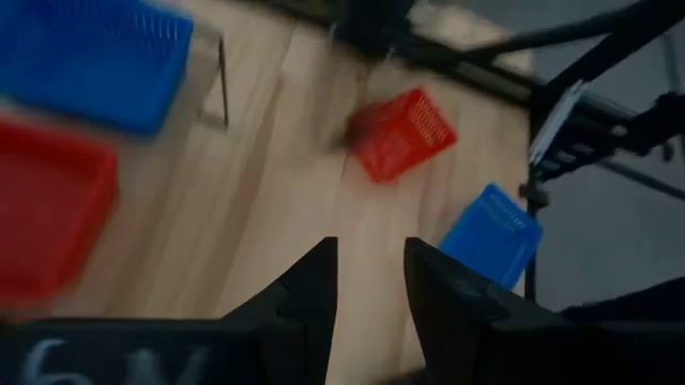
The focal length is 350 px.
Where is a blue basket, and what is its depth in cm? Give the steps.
Position in the image: (490, 241)
Endpoints: (463, 215), (531, 255)
Apparent size = √((531 - 463)² + (255 - 215)²) = 79 px
True size ≈ 11.8 cm
Depth = focal length · true size / apparent size = 350 · 11.8 / 79 = 52.3 cm
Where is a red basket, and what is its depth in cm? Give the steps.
Position in the image: (402, 132)
Endpoints: (357, 156), (437, 110)
Apparent size = √((437 - 357)² + (156 - 110)²) = 92 px
True size ≈ 15.0 cm
Depth = focal length · true size / apparent size = 350 · 15.0 / 92 = 57.1 cm
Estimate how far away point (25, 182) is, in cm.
27.1
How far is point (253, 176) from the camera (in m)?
0.49
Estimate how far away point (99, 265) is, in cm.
40.9
